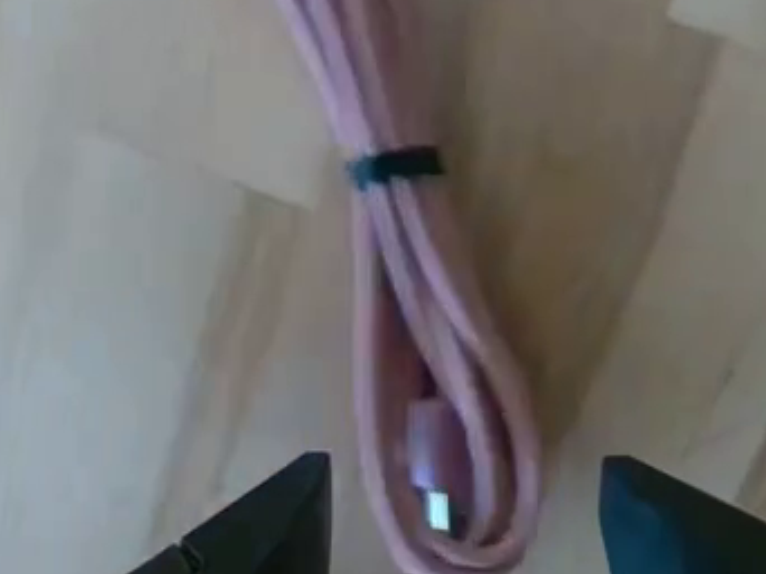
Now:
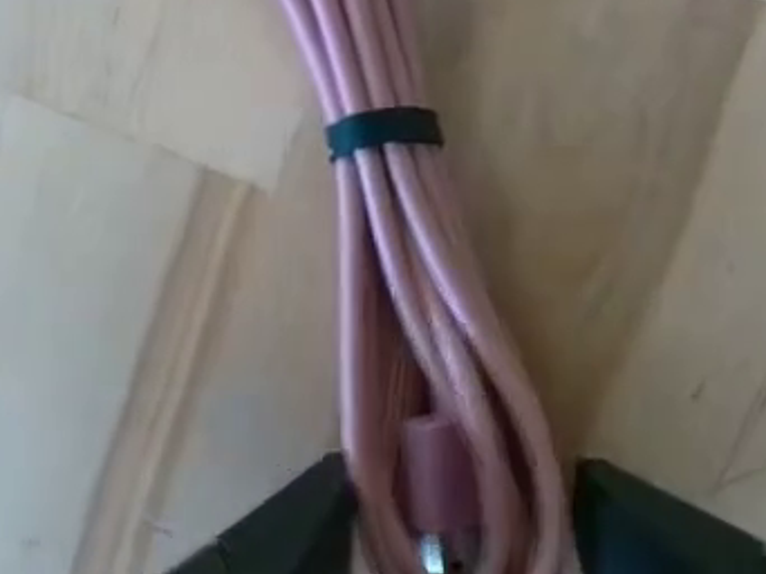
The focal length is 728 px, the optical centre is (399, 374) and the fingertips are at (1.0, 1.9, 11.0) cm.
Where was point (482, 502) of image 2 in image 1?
[471, 474]
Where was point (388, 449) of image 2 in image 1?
[397, 430]
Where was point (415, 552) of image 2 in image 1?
[421, 508]
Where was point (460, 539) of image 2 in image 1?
[459, 496]
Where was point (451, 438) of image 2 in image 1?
[448, 418]
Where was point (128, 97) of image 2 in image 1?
[186, 129]
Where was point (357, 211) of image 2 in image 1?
[370, 236]
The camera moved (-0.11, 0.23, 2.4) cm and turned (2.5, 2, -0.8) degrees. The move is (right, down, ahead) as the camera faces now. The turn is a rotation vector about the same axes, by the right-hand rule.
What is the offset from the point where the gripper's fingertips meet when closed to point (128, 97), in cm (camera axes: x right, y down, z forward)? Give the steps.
In image 1: (186, 129)
Lens distortion: small
Without the rotation = (186, 129) rotated by (-2.5, -2, 0.8) degrees = (164, 158)
Parallax in y = 158 − 97 = 61 px
Pixels from centre = 158 − 374 = -216 px
Depth = (focal length × move down − pixels from centre × move ahead) / parallax = (728 × 0.23 − (-216) × 2.4) / 61 = (167.44 − (-518.4)) / 61 = 685.84 / 61 = 11.2 cm
Right of the camera = (x − centre x) × depth / focal length = (128 − 399) × 11.2 / 728 = -4.2 cm
Down from the camera = (y − centre y) × depth / focal length = (97 − 374) × 11.2 / 728 = -4.3 cm
Offset = (right, down, depth) − fingertips = (-4.2, -4.3, 11.2) − (1.0, 1.9, 11.0) = (-5.2, -6.2, 0.2) cm
If I closed now, would that point be between the fingertips? no
